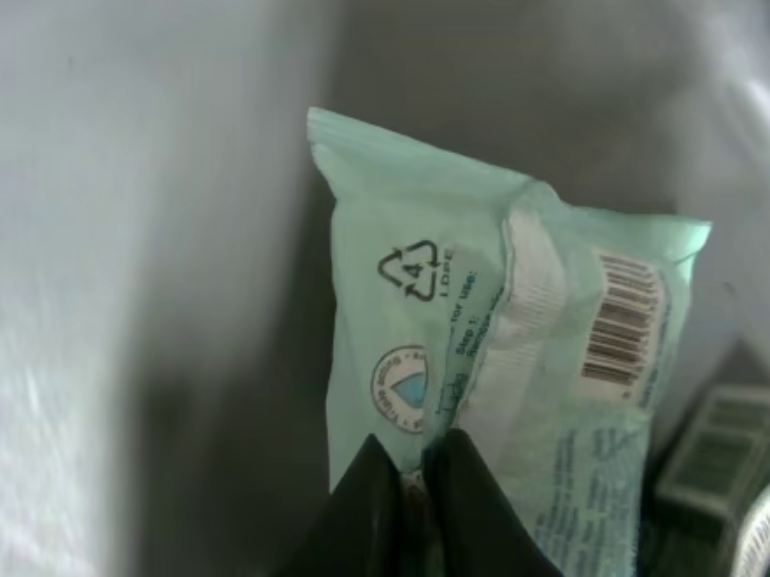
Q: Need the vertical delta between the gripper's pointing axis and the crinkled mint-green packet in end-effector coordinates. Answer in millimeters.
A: up 24 mm
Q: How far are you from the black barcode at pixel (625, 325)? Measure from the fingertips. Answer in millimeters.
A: ~48 mm
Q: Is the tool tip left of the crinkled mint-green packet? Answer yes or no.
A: yes
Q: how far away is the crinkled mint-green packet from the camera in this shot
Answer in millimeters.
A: ~99 mm
